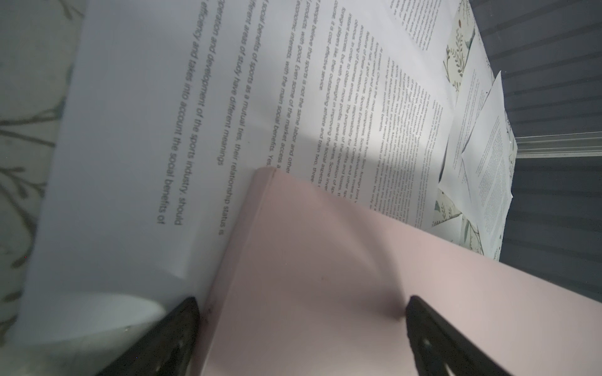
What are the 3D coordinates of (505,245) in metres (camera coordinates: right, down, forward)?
(0.510, 0.133, 0.526)

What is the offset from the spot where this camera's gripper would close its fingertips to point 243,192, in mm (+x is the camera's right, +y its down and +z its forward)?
(-28, -49, 12)

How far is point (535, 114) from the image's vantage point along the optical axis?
1.505 ft

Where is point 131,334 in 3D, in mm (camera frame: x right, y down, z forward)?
(-66, 53, 83)

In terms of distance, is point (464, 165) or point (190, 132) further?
point (464, 165)

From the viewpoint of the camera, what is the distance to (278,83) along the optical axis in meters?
0.113

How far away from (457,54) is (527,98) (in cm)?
32.2

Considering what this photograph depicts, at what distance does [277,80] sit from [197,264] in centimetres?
9.5

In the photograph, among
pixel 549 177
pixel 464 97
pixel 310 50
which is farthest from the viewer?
pixel 549 177

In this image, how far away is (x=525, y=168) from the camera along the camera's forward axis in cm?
54.2

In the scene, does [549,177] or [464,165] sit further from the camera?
[549,177]

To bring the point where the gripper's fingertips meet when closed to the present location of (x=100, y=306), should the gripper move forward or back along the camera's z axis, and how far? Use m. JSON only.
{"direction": "back", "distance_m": 0.018}

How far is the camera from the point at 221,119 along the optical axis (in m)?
0.097

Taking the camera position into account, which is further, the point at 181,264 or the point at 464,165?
the point at 464,165

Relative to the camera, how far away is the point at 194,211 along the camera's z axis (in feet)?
0.305

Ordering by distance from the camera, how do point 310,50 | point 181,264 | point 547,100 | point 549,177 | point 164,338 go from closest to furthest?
point 164,338 < point 181,264 < point 310,50 < point 547,100 < point 549,177

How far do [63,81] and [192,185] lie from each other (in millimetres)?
49

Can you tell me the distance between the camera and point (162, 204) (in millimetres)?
86

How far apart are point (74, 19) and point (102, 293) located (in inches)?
3.43

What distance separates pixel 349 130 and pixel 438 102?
0.497ft

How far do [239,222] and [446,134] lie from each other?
0.864ft

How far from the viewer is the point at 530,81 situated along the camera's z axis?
1.284ft

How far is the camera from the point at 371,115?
0.162 metres

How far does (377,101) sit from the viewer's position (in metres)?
0.166

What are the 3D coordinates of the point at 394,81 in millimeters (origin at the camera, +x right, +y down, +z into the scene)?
(79, -85, 178)

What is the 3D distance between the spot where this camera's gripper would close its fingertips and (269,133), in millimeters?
82

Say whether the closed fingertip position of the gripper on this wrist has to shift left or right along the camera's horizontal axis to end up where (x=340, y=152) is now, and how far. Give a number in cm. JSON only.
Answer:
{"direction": "right", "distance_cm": 2.7}
